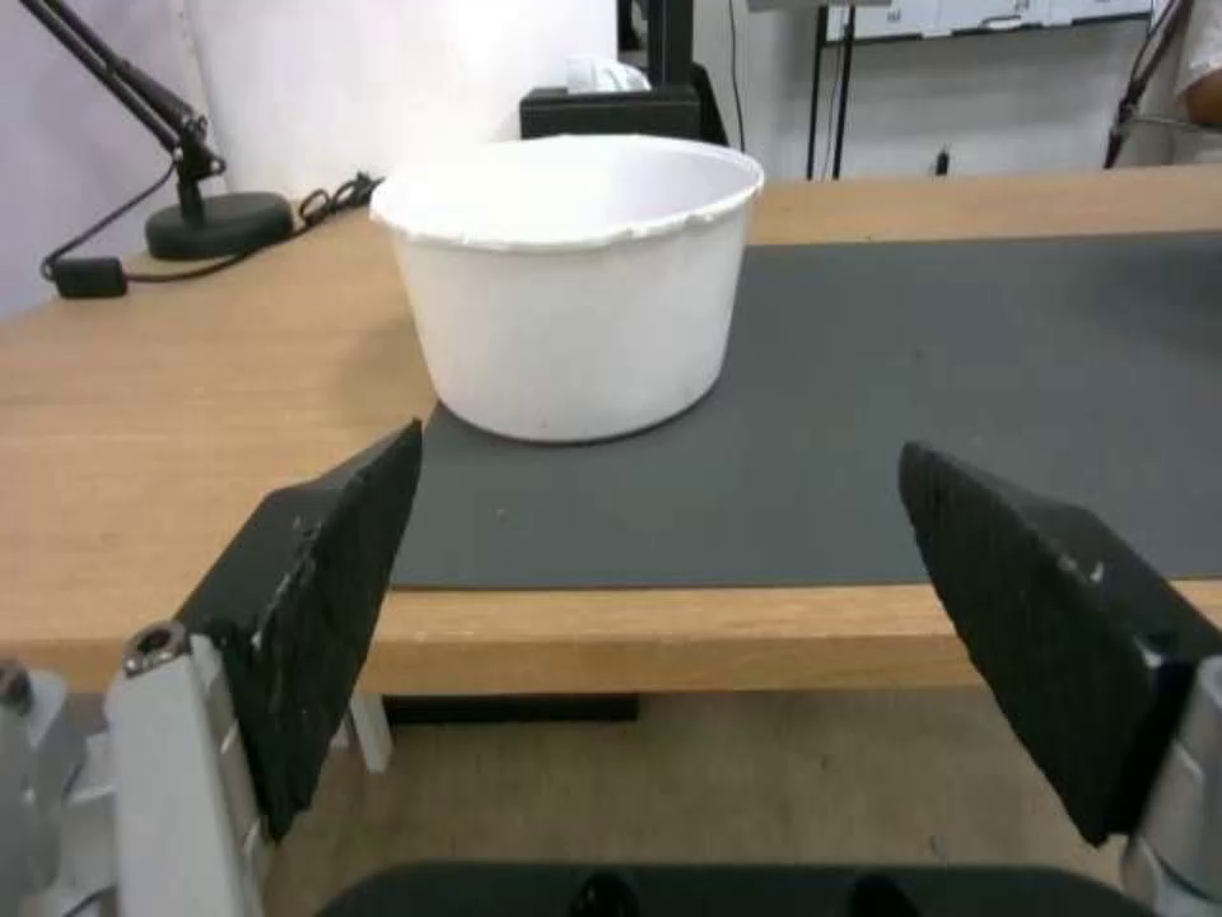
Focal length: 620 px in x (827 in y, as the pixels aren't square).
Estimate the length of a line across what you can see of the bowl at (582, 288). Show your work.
True span: about 18.4 cm
Opposite edges: (405, 288), (736, 288)
Span in the image = 736 - 405 = 331 px
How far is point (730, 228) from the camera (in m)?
0.33
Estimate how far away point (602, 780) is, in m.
1.11
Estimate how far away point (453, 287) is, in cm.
30.8
